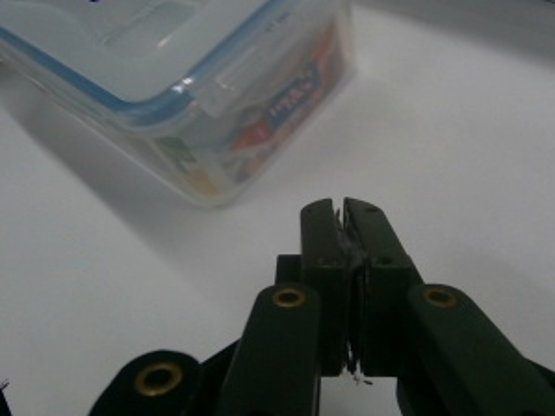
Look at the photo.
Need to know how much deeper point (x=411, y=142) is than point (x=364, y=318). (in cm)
10.0 cm.

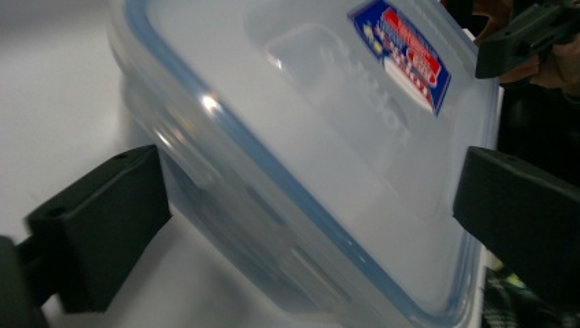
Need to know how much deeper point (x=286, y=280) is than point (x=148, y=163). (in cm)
3.3 cm.

